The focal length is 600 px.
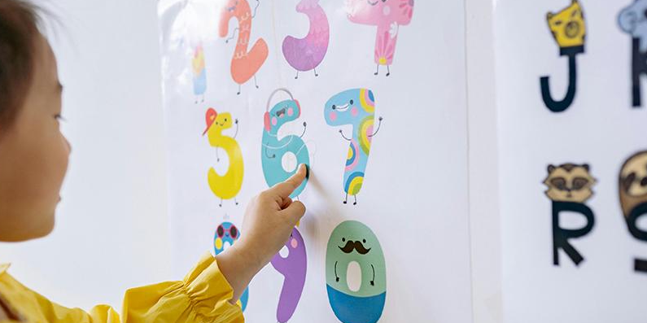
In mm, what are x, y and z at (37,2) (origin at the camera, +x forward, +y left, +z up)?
(521, 253, 141)

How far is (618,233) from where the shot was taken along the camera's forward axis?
17.0 inches

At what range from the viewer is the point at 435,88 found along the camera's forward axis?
526mm

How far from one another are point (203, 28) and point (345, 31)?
23 cm

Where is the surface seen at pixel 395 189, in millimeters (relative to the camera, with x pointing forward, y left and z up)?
(556, -66, -25)

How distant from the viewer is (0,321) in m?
0.47

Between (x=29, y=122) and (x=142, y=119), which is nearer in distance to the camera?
(x=29, y=122)

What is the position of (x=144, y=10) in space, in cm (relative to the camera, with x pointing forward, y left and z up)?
(84, 25, 21)

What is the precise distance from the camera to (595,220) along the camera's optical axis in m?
0.44

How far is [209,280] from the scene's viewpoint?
618mm

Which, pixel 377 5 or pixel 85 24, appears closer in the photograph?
pixel 377 5

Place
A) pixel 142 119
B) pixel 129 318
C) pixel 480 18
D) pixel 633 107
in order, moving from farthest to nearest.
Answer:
pixel 142 119 → pixel 129 318 → pixel 480 18 → pixel 633 107

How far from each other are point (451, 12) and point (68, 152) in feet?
1.15

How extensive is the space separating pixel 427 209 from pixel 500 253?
2.8 inches

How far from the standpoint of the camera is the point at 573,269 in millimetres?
450

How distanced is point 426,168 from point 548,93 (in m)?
0.13

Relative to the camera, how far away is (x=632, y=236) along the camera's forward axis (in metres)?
0.43

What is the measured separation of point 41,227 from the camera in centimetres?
49

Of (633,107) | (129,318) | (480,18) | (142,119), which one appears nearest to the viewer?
(633,107)

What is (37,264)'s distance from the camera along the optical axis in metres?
1.10

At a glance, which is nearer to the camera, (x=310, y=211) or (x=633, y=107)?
(x=633, y=107)

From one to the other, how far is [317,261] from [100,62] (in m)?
0.53

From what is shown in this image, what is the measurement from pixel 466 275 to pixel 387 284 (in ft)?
0.27
